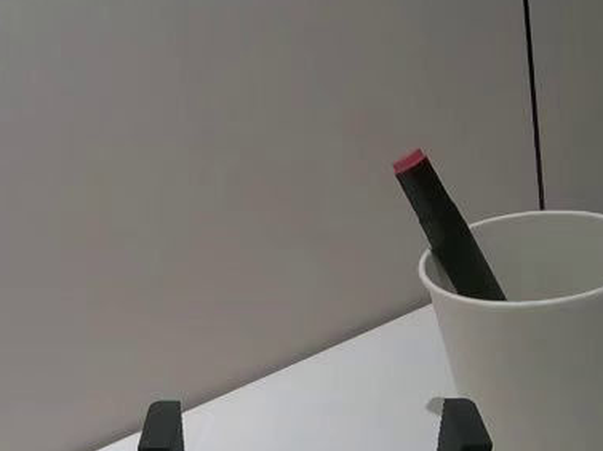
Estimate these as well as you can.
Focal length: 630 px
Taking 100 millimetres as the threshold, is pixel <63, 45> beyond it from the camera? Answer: yes
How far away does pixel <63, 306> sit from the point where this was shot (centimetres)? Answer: 36.6
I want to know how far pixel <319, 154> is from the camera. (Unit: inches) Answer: 16.2
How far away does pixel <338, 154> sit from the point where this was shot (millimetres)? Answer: 418
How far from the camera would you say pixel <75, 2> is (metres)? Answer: 0.334
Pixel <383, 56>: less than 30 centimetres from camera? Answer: no
